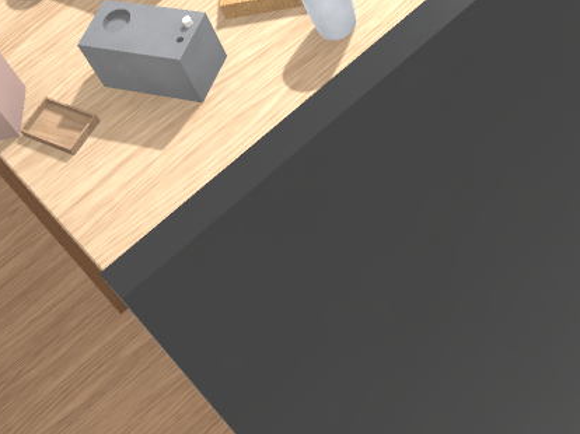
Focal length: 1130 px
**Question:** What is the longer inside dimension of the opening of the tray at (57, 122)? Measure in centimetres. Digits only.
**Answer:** 6.8

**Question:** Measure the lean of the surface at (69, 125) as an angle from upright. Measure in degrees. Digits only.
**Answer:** 90

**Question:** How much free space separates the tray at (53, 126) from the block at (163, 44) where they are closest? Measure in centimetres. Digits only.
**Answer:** 3.9

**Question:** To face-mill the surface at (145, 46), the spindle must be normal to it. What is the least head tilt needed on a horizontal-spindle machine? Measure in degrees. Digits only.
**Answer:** 89

